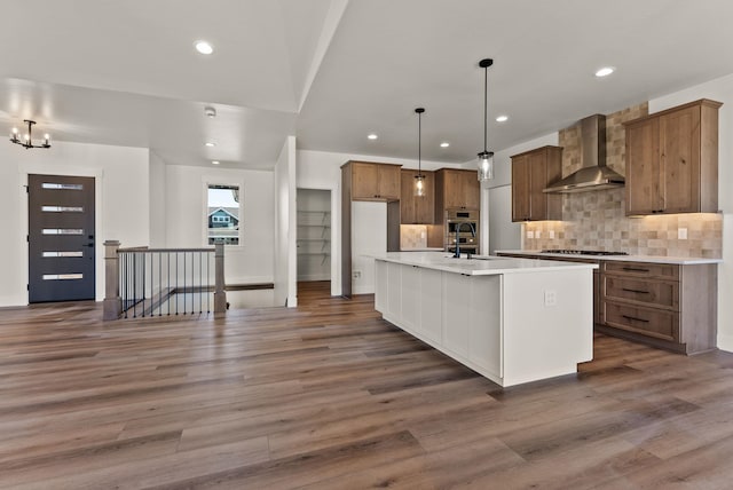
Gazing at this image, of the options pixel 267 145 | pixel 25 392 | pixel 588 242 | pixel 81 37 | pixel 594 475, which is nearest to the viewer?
pixel 594 475

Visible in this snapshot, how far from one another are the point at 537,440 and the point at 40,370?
3755mm

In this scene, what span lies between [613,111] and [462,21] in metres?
3.09

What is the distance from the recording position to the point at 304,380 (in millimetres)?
2625

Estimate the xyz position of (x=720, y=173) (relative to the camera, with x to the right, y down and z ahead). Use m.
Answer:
(3.53, -0.71, 3.40)

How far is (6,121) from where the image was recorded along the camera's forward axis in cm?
462

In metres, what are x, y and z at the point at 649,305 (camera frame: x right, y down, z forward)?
(2.85, 0.60, 3.43)

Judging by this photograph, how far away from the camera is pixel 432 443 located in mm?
1819

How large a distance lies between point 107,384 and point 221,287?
2493 mm

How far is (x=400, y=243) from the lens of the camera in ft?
21.7

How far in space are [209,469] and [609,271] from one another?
13.7ft

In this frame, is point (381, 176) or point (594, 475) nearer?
point (594, 475)

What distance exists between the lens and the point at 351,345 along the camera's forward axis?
11.4 feet

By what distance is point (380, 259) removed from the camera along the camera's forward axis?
401 centimetres

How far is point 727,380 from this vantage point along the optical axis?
2.63 m

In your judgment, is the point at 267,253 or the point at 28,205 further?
the point at 267,253

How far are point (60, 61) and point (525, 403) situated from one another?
504 cm

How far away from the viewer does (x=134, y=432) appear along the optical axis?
1927 millimetres

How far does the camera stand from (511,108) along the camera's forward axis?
13.9 feet

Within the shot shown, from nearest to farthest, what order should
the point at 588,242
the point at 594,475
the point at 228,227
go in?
the point at 594,475, the point at 588,242, the point at 228,227

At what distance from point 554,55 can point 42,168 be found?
7.31 m

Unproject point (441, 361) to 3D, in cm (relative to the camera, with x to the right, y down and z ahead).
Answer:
(67, 103, 303)

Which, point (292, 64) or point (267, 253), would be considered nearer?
point (292, 64)
